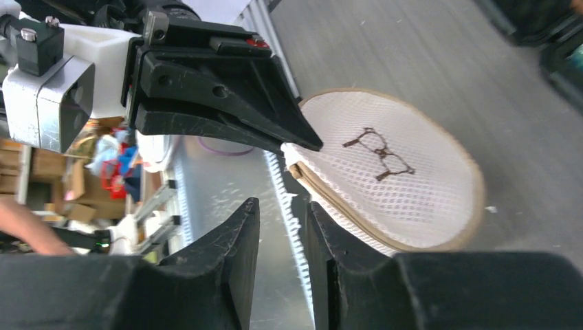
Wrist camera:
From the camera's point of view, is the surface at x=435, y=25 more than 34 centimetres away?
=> yes
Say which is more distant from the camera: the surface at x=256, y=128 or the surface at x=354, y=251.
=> the surface at x=256, y=128
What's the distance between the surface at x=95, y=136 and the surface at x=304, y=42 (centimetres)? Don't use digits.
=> three hundred forty-seven centimetres
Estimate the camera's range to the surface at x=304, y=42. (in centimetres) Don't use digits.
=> sixty-one centimetres
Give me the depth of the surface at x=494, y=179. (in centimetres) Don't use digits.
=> thirty-six centimetres
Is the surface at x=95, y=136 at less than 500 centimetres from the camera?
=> yes
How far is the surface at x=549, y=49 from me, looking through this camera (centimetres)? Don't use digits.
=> thirty centimetres
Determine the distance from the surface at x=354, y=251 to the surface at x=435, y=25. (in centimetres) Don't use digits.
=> forty-seven centimetres
